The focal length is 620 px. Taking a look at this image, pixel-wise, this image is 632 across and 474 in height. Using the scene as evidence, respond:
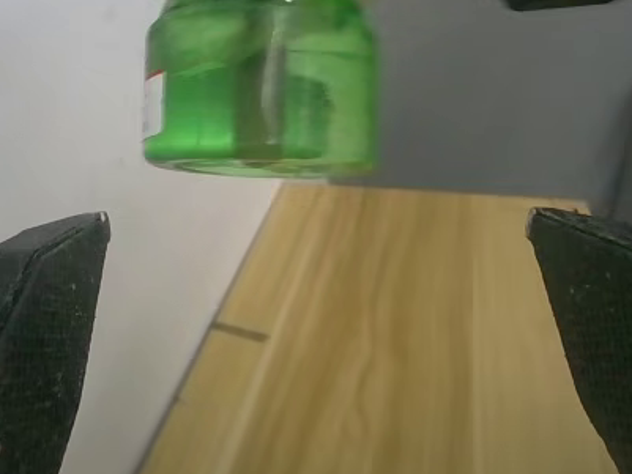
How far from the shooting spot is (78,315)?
0.09m

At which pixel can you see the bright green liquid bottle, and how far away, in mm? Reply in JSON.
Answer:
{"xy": [263, 81], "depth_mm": 95}

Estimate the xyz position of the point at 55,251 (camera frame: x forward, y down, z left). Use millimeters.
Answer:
(79, 2, 34)

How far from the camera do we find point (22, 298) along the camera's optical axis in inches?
2.73

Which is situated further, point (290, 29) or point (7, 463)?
point (290, 29)

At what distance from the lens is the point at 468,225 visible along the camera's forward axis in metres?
0.57

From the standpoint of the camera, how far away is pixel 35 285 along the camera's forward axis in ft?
0.24

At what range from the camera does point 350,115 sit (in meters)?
0.10

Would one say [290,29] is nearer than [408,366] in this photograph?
Yes

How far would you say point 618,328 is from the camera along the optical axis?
8.3cm

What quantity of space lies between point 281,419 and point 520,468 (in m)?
0.14

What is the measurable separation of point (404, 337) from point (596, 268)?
1.238 feet

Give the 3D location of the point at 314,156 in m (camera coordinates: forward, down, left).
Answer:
(0.099, -0.013, 0.000)

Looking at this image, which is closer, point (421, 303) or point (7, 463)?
point (7, 463)

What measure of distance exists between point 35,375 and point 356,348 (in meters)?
0.39

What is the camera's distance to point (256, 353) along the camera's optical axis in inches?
17.80

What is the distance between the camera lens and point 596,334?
8.8cm
